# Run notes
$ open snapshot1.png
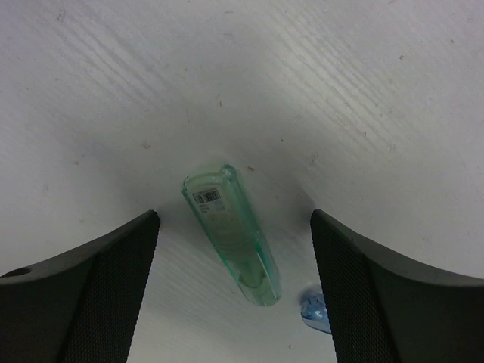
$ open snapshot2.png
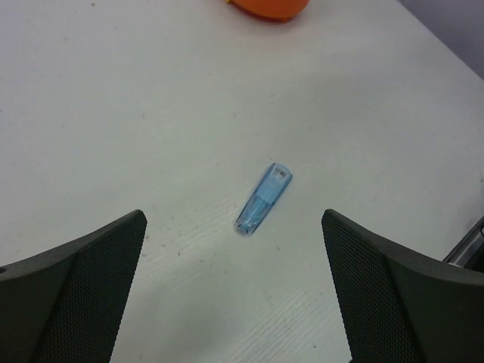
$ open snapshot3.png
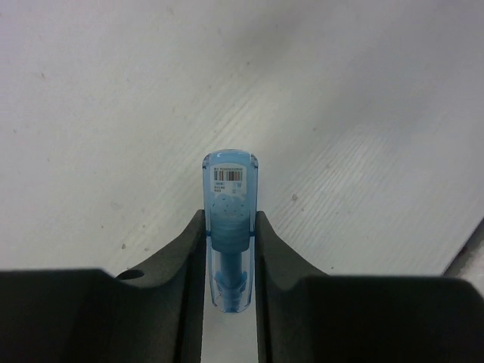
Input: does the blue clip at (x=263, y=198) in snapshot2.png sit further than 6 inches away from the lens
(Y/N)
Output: Y
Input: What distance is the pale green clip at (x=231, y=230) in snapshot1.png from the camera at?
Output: Looks like 5.6 inches.
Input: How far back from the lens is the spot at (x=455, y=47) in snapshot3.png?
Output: Maybe 9.0 inches.
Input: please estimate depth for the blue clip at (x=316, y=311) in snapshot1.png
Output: Approximately 6.4 inches.
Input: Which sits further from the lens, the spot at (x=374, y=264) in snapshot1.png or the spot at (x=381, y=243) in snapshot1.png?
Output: The spot at (x=381, y=243) in snapshot1.png is the farther one.
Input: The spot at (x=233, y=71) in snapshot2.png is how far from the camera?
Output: The spot at (x=233, y=71) in snapshot2.png sits about 14.8 inches away.
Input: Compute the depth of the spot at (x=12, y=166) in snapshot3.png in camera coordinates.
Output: Around 8.4 inches.
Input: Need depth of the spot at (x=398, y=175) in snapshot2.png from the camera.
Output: Its depth is about 14.4 inches.
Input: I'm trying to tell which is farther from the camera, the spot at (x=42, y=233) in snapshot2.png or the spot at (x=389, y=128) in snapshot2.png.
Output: The spot at (x=389, y=128) in snapshot2.png, by depth.
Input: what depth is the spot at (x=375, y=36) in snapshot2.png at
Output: Looks like 19.6 inches.
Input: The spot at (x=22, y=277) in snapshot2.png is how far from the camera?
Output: It's about 2.9 inches away.
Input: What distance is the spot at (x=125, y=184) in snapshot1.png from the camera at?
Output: The depth is 5.7 inches.
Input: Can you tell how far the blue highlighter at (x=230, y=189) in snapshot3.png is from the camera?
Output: 5.4 inches.
